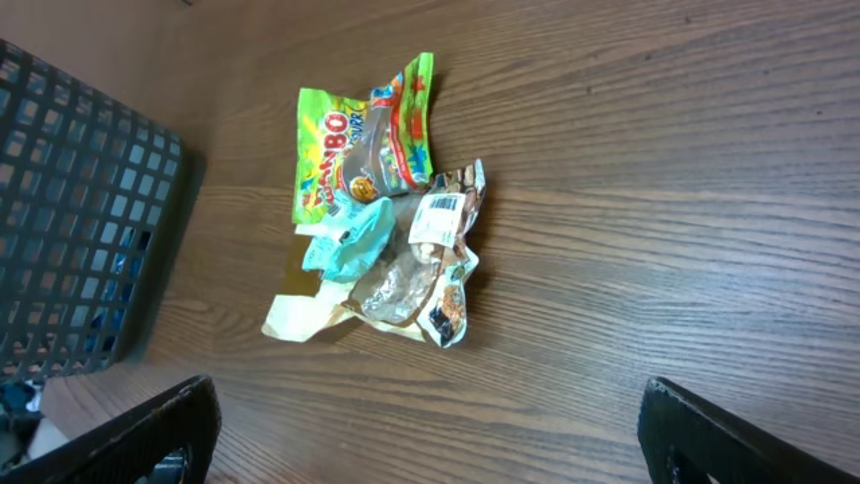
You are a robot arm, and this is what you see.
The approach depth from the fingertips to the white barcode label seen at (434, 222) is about twenty-five centimetres.
